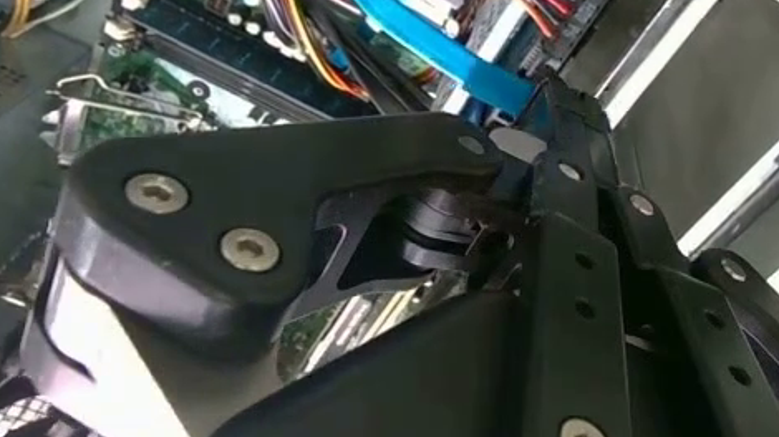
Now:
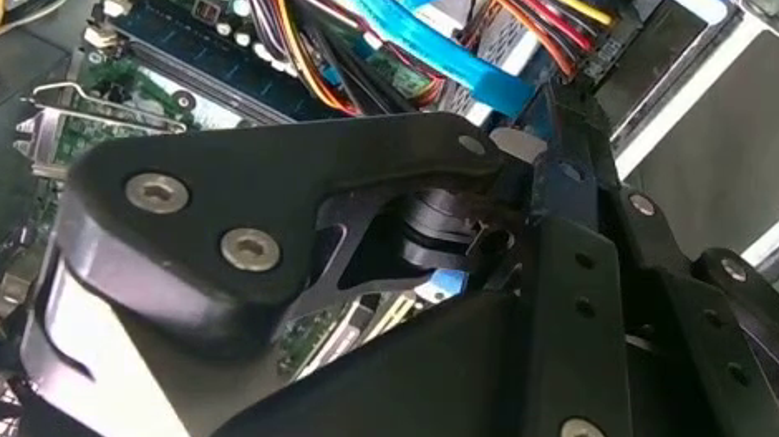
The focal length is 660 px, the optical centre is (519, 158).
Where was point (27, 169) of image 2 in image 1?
[53, 160]
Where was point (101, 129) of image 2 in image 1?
[122, 120]
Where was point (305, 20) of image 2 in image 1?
[311, 5]
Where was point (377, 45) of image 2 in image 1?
[377, 30]
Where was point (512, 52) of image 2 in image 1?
[496, 24]
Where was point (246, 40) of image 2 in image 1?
[255, 29]
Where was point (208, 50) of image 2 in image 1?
[220, 40]
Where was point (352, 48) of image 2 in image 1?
[356, 31]
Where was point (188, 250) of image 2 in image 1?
on the gripper
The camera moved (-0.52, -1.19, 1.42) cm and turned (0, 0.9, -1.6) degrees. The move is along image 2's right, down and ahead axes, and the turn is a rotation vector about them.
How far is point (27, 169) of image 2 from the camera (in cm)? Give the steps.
Match in image 1: (53, 160)
Lens distortion: too large to triangulate
Estimated depth: about 34.4 cm
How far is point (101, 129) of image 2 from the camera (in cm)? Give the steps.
Match in image 1: (122, 120)
Lens distortion: small
Corrected for the turn = (122, 120) rotated by (0, -0.9, 1.6) degrees = (109, 108)
Shift in y = 108 - 129 = -21 px
Pixels from centre = 108 - 158 = -50 px
Depth = (focal length * move down - pixels from centre * move ahead) / shift = (660 * (-1.19) - (-50) * 1.42) / (-21) = (-785.4 - (-71)) / (-21) = -714.4 / (-21) = 34.0 cm
